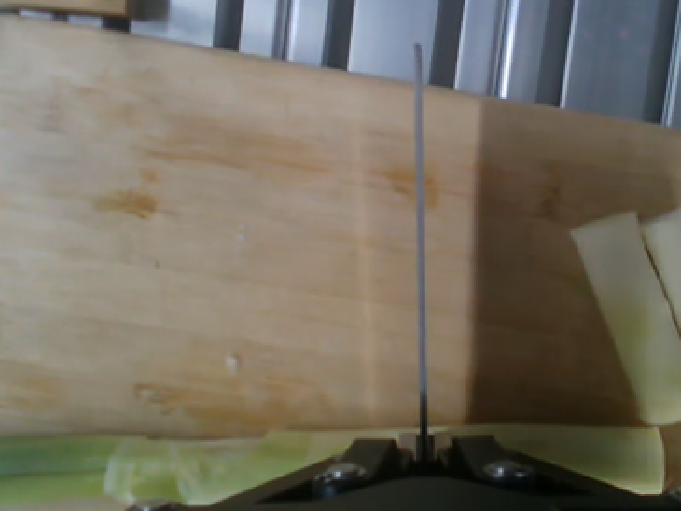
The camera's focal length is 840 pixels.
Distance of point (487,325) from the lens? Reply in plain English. About 29.4 cm.
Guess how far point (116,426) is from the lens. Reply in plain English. Estimated at 31.1 cm.
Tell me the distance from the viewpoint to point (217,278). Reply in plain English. Maybe 30.2 cm.
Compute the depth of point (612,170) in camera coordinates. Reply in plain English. 28.5 cm or so.
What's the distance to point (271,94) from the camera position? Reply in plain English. I'd estimate 29.4 cm.
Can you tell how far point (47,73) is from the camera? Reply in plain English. It's 30.1 cm away.
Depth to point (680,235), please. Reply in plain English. 27.7 cm from the camera.
